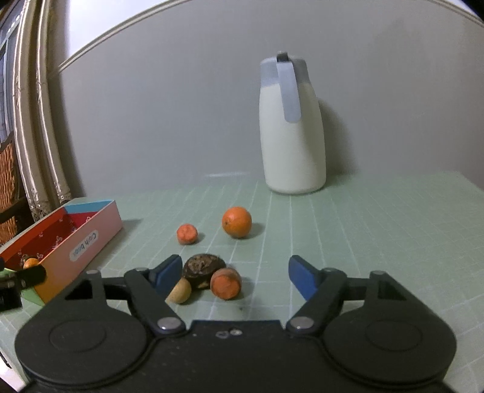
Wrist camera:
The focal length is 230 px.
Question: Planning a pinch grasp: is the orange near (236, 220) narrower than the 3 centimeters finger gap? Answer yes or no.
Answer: No.

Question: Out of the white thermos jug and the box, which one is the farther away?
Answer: The white thermos jug is farther.

